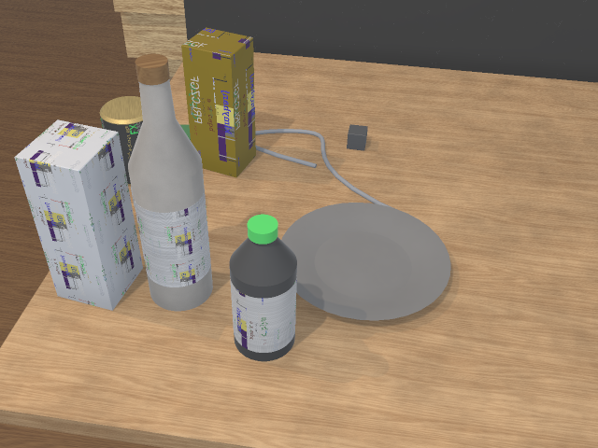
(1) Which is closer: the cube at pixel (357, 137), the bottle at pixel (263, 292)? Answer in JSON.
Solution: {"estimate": "bottle"}
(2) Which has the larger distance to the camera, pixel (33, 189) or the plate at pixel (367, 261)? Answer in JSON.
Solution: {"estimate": "plate at pixel (367, 261)"}
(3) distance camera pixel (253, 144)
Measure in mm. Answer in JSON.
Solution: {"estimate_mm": 1000}
